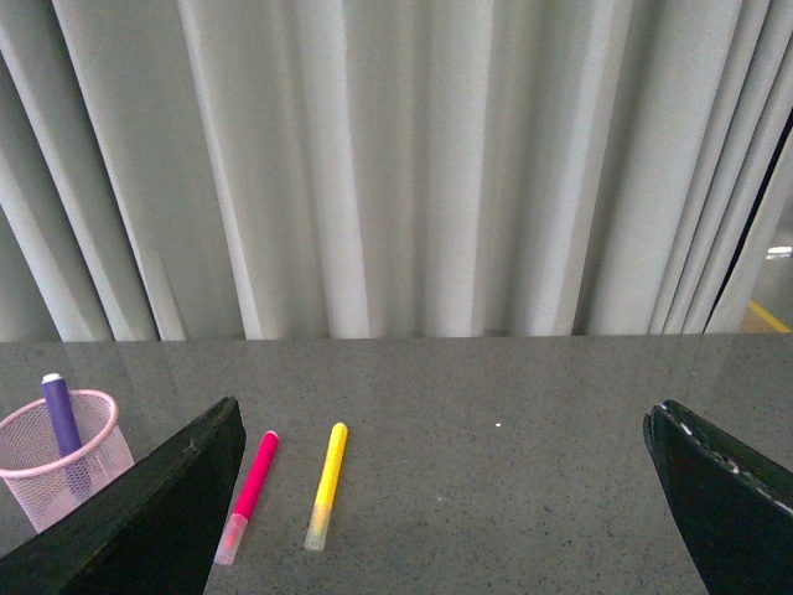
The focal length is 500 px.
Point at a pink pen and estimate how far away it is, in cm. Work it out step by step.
Pixel: (250, 495)
Edge pixels: (220, 565), (274, 431)
Apparent size = √((274 − 220)² + (565 − 431)²) = 144 px
Actual size ≈ 13.0 cm
Depth = focal length × actual size ÷ apparent size = 500 × 13.0 ÷ 144 = 45.1 cm
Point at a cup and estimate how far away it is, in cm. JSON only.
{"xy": [68, 461], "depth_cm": 34.3}
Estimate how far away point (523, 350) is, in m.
0.629
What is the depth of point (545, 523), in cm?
40.3
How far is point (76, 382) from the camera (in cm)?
58.8
